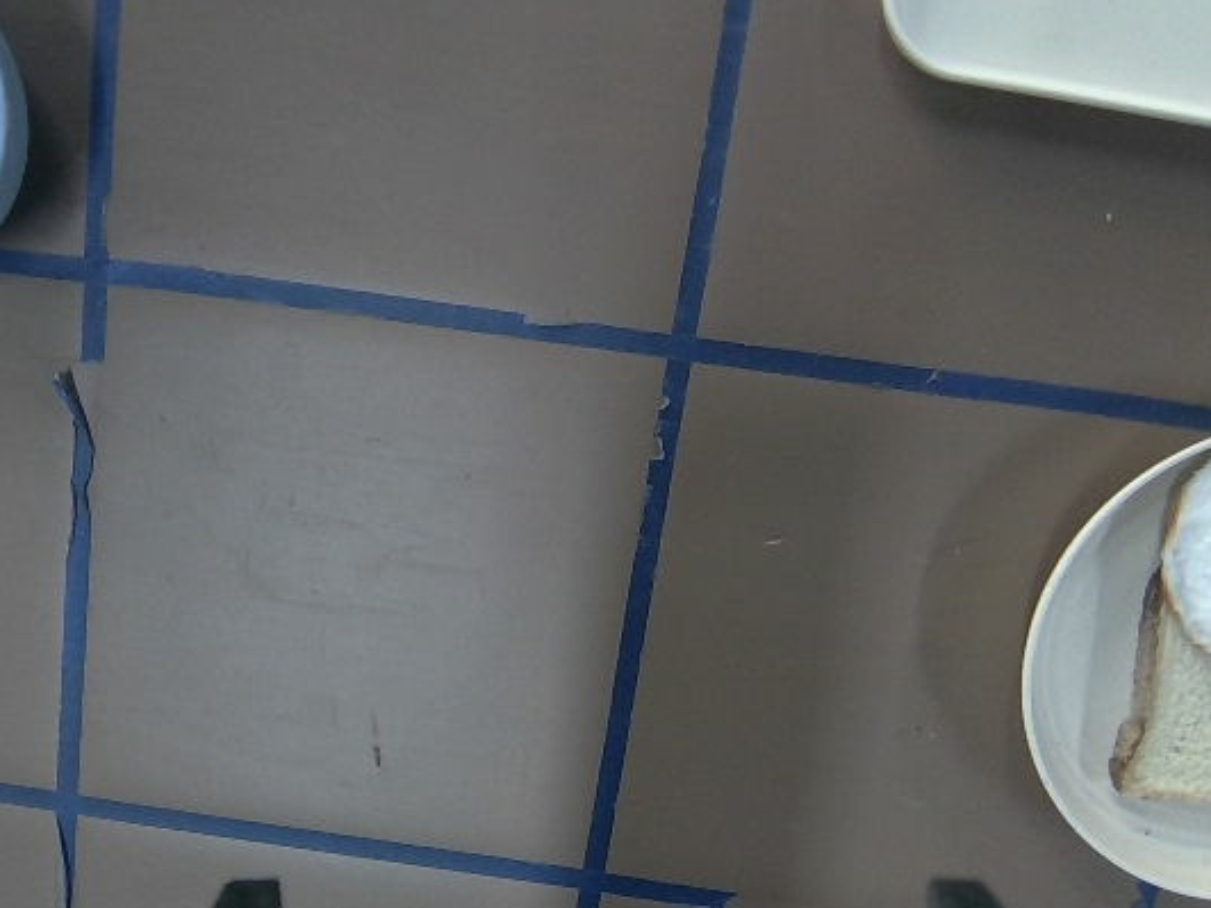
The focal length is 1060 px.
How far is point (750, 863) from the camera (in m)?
0.467
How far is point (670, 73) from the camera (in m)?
0.402
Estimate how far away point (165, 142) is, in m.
0.417
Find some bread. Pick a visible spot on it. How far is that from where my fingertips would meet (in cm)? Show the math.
Where the fingertips would meet: pixel (595, 906), depth ≈ 16.0 cm
Bread: pixel (1177, 738), depth ≈ 42.7 cm
Forward = object depth − fingertip depth = 42.7 − 16.0 = 26.7 cm
Right of the fingertips ≈ 25.7 cm
Down from the fingertips ≈ 2.8 cm
Distance = √(forward² + right² + down²) = √(26.7² + 25.7² + 2.8²) = 37.2 cm
